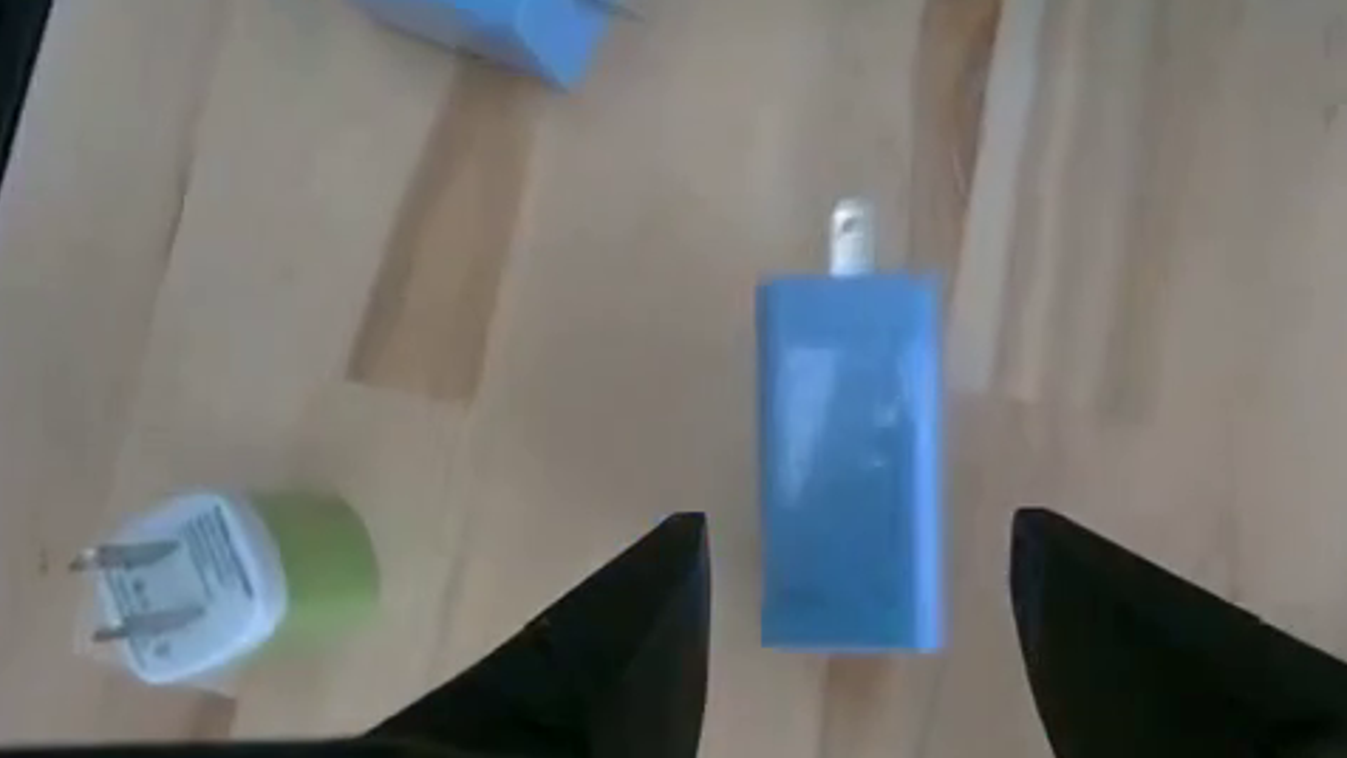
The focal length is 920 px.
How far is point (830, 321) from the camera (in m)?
0.136
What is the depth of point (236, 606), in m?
0.158
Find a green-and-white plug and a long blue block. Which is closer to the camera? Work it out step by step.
Green-and-white plug: at (224, 581), depth ~ 15.8 cm
Long blue block: at (853, 456), depth ~ 13.3 cm
Depths: 13.3 < 15.8
Answer: long blue block
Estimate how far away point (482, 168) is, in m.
0.199
